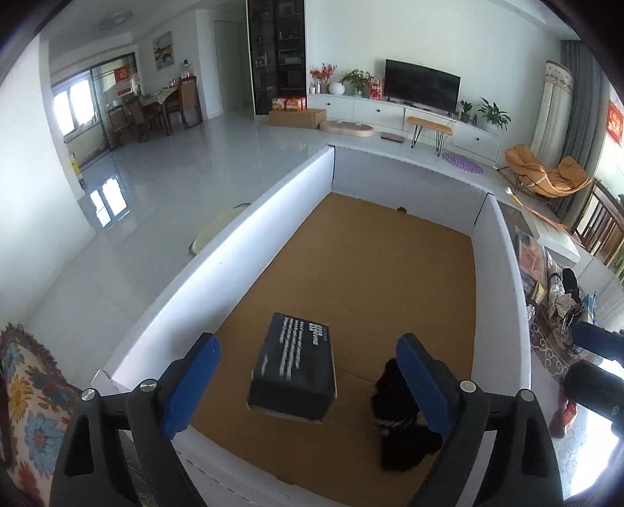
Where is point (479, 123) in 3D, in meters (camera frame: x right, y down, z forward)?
(2.219, -1.886, 2.036)

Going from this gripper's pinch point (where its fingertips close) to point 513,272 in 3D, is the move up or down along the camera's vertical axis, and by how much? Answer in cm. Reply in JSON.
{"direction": "up", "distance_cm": 3.2}

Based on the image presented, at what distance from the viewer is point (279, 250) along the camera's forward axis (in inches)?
13.49

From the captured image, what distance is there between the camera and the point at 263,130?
9.177 ft

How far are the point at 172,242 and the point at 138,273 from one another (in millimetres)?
314

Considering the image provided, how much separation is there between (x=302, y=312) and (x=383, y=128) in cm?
321.4

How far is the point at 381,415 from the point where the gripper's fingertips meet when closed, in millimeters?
126

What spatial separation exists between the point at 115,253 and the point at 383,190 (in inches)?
72.39

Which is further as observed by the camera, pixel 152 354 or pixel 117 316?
pixel 117 316

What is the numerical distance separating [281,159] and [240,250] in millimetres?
2102

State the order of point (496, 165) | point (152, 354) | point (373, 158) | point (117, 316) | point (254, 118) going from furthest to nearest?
point (254, 118), point (496, 165), point (117, 316), point (373, 158), point (152, 354)

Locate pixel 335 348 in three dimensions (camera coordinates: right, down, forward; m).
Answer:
(0.031, 0.081, 0.240)

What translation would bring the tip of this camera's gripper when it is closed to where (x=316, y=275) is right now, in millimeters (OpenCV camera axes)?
(13, -28, 183)

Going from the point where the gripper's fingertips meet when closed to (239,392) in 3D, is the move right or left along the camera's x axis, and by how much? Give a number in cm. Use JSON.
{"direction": "left", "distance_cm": 6.4}

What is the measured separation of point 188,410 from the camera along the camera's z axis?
7.0 centimetres

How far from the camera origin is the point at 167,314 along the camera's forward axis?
18.4cm

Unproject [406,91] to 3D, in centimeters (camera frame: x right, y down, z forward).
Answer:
(128.2, -226.9, 222.4)

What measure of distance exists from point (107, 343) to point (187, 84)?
13.202ft

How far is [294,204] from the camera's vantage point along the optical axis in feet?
1.139

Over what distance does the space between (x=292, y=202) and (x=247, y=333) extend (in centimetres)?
19.4

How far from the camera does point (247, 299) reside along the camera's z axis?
0.288 meters

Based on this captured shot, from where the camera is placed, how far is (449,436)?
1.91 inches

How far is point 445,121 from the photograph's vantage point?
2.189 m

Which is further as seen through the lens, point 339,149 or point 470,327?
point 339,149

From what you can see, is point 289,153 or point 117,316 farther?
point 289,153

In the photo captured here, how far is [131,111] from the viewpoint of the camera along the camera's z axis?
281.3 cm

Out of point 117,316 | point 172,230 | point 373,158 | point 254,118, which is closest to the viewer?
point 373,158
